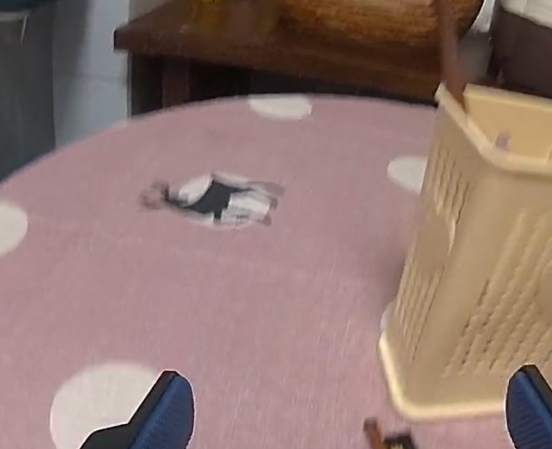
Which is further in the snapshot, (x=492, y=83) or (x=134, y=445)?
(x=492, y=83)

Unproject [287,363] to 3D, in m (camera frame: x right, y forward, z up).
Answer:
(0.005, 0.283, -0.075)

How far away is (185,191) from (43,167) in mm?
131

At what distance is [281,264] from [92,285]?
125 millimetres

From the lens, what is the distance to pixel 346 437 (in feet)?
0.807

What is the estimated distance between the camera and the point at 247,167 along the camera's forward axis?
454mm

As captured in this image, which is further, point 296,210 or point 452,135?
point 296,210

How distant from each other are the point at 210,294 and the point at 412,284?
12.8 centimetres

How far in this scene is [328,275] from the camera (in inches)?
13.66

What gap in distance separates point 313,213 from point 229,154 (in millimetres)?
109

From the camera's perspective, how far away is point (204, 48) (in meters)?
0.777

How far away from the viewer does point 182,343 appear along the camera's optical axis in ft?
0.945

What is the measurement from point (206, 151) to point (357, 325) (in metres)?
0.229

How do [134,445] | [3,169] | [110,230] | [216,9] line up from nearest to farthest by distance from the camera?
1. [134,445]
2. [110,230]
3. [3,169]
4. [216,9]

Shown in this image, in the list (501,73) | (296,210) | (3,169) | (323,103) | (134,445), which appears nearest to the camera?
(134,445)

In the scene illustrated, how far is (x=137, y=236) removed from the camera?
1.189ft

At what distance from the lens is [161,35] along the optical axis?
777 millimetres

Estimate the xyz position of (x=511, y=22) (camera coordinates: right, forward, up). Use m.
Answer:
(0.336, 0.680, 0.300)

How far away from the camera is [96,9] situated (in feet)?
2.746

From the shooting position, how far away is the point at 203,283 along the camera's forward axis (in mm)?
330

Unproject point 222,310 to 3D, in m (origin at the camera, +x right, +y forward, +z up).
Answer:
(-0.033, 0.312, -0.051)

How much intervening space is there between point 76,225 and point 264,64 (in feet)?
1.606
